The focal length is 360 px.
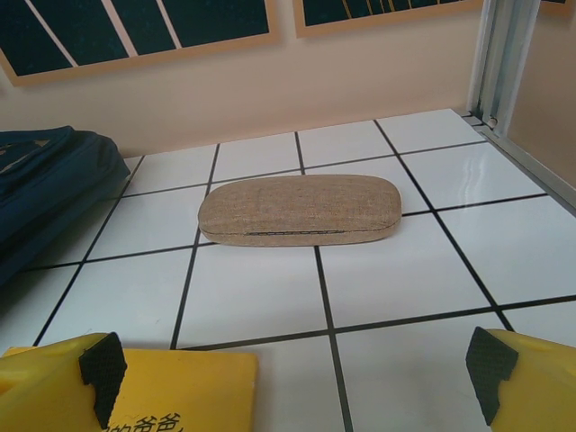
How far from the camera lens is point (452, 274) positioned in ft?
0.781

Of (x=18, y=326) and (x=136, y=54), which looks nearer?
(x=18, y=326)

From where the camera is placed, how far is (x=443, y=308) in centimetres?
21.8

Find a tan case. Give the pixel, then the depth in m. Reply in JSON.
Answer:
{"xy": [300, 210], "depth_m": 0.274}

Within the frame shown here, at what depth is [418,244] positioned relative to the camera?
26.5cm

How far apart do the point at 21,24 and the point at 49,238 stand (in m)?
0.280

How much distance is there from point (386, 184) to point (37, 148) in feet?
1.085

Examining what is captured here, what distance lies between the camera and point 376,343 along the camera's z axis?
206 mm

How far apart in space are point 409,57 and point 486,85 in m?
0.108

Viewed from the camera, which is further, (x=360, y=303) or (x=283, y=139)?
(x=283, y=139)

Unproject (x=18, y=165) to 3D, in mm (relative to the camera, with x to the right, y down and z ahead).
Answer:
(-224, -45, 293)

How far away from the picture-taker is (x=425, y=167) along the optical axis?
13.63 inches

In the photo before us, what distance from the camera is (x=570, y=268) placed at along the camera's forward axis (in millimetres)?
228

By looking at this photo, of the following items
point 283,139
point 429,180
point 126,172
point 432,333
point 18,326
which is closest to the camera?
point 432,333

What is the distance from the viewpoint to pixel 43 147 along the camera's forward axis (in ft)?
1.031

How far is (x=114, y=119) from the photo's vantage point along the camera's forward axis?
457 mm

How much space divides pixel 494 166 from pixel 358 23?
227 millimetres

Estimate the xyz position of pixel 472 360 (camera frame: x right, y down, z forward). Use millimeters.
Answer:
(48, 37, 92)
